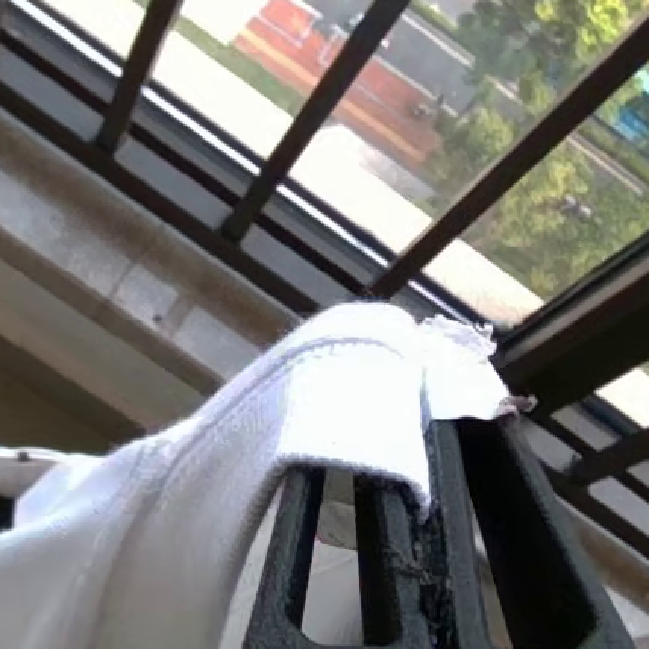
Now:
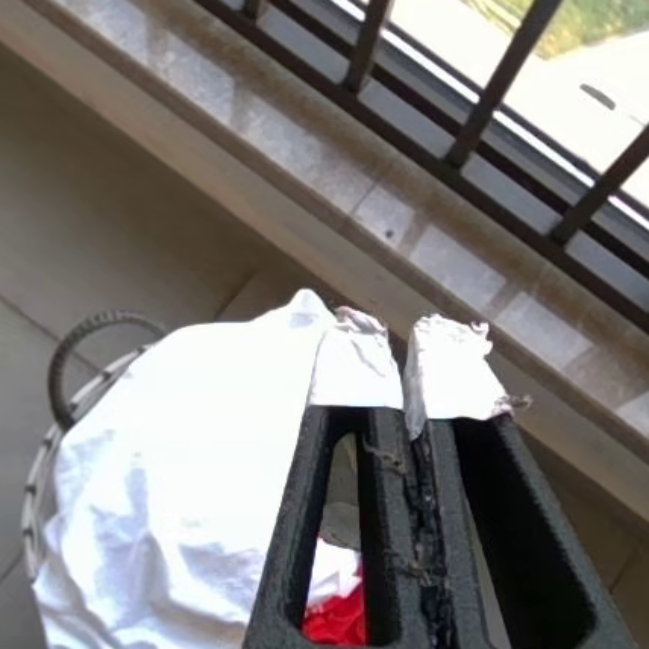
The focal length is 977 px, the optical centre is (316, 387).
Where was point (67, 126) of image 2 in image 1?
out of view
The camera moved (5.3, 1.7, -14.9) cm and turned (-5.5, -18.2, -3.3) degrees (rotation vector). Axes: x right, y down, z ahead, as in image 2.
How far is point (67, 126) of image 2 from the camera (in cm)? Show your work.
Same point in image 1: out of view, so can't triangulate
Depth by eye ~ 107.2 cm
